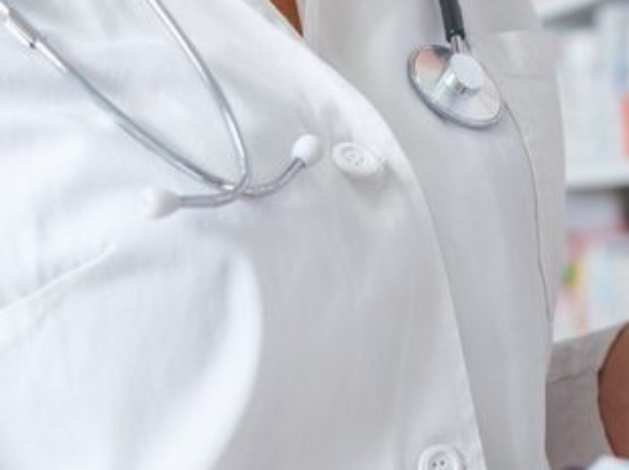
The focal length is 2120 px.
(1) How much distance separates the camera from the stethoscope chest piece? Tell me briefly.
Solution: The stethoscope chest piece appears at a camera distance of 36.2 in.
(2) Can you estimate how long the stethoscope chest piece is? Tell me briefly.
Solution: At full length, the stethoscope chest piece measures close to 1.9 in.
